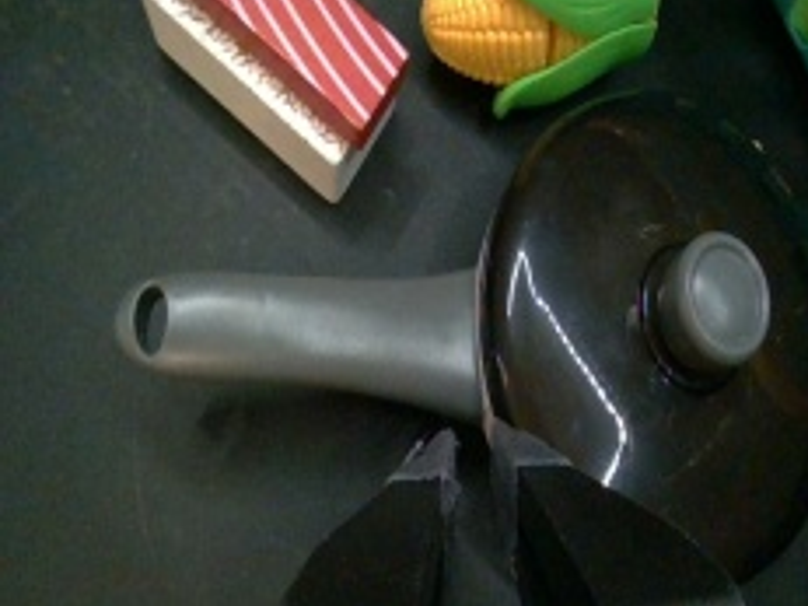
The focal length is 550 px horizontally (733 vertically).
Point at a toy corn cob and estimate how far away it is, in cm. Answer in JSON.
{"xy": [533, 19], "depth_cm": 16.7}
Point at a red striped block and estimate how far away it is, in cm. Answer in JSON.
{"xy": [334, 54], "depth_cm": 15.5}
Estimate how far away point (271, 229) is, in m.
0.17
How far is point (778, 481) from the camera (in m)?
0.13
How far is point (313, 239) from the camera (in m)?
0.17
